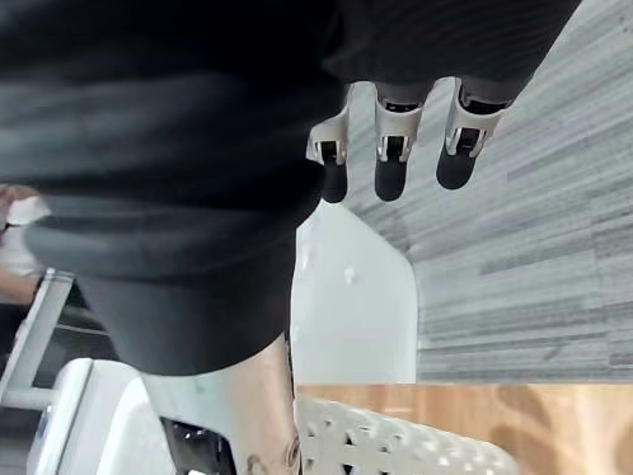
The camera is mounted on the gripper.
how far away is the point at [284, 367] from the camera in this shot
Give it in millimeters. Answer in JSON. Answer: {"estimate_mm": 77}
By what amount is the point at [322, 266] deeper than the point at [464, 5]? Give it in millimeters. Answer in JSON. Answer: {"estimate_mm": 663}
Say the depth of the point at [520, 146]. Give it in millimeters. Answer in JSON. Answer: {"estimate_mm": 798}
